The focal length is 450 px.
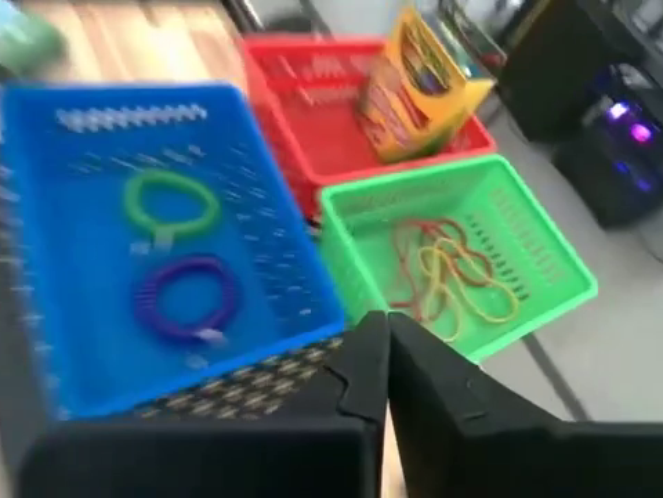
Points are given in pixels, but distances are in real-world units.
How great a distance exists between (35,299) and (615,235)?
2491 mm

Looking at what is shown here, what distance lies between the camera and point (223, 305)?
236 millimetres

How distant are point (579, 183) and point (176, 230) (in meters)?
2.410

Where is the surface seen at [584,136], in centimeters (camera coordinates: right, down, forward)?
(127.4, -56.5, 217.8)

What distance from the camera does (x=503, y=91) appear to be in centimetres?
229.5

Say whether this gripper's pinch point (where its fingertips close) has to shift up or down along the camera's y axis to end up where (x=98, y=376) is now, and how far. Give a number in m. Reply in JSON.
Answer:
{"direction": "down", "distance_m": 0.038}

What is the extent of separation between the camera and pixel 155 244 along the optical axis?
24.4 centimetres

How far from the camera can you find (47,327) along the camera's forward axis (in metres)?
0.160

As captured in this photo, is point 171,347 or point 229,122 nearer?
point 171,347

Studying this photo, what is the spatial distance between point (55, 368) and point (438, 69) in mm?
252

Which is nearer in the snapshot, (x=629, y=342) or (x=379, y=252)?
(x=379, y=252)

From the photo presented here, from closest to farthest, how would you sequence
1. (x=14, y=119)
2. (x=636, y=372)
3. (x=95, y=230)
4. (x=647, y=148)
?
(x=14, y=119), (x=95, y=230), (x=636, y=372), (x=647, y=148)

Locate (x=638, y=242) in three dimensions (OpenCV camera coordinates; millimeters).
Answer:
(1556, -32, 2176)

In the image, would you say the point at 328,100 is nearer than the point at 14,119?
No

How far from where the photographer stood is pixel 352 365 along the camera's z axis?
0.074 m

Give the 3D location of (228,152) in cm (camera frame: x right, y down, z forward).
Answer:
(-6.0, -5.6, 26.5)

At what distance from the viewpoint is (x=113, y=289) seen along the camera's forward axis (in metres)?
0.226

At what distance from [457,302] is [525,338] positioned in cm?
147.4

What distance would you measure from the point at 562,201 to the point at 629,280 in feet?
1.545

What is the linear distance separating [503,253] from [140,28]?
483 mm

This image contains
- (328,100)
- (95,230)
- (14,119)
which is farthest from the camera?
(328,100)

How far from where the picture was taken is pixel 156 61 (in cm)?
51.1

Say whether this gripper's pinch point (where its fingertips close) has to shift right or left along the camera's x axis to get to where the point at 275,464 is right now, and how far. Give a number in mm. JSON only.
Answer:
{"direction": "left", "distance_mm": 20}

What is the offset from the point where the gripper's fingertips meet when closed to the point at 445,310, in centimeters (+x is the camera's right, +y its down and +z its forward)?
(6.0, 2.1, 18.3)

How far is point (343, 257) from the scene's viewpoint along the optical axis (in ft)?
0.756

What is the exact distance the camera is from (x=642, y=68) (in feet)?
7.009

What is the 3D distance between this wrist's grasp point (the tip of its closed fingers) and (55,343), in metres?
0.122
